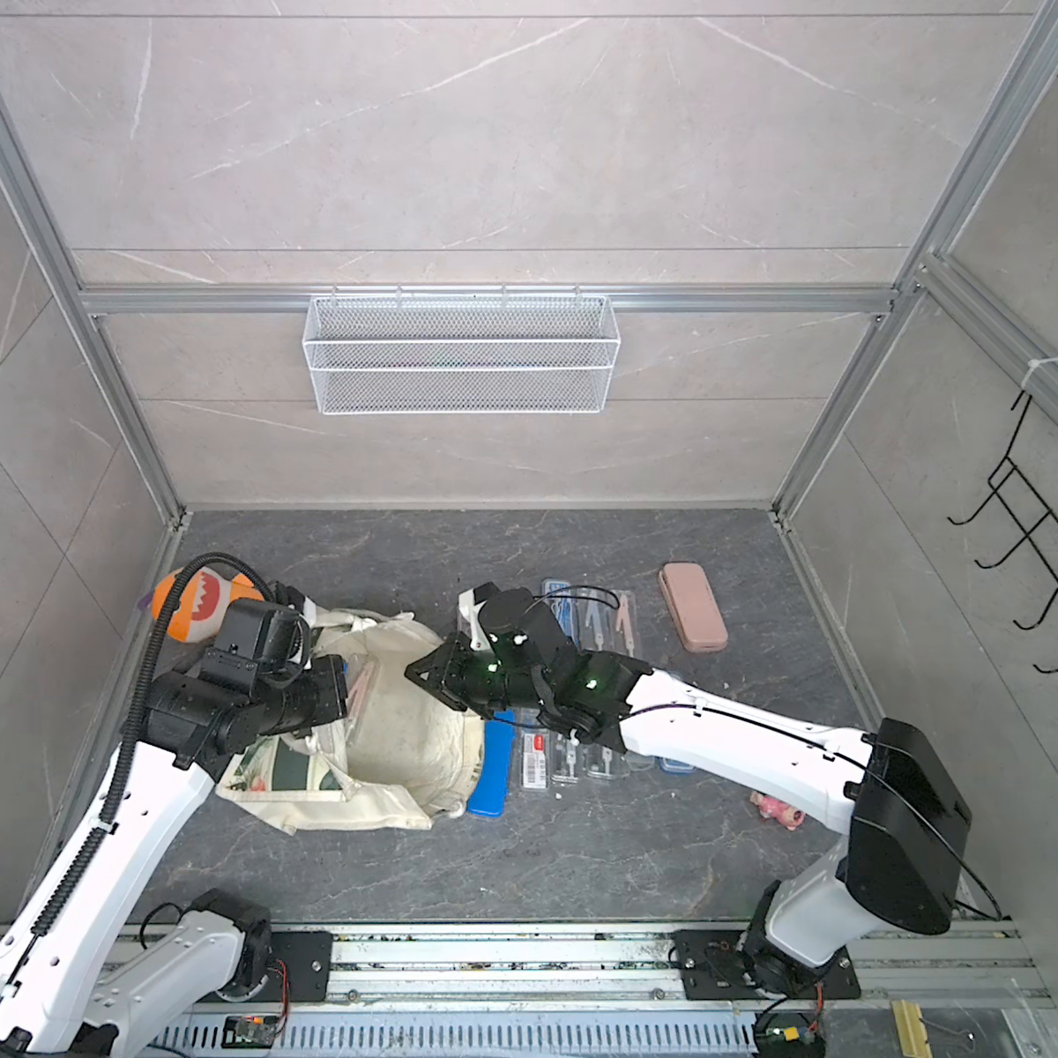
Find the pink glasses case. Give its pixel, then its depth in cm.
(701, 623), 104.4 cm
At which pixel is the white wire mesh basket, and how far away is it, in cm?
(505, 345), 92.5 cm
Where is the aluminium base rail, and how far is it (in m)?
(900, 967), 0.764 m
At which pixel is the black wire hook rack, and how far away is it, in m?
(1009, 487), 0.788 m
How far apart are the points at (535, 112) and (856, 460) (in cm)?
75.0
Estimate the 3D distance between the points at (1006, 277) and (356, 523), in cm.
100.0
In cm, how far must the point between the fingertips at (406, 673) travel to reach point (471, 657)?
11.0
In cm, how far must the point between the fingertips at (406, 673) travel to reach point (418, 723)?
15.4
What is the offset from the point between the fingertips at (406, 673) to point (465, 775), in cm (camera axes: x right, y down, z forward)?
7.1, 14.1, 5.8
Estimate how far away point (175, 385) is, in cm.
106.3
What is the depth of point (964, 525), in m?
0.842
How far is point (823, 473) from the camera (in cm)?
117.8
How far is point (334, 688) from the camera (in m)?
0.644
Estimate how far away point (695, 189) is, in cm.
84.0
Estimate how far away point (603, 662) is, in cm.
60.2
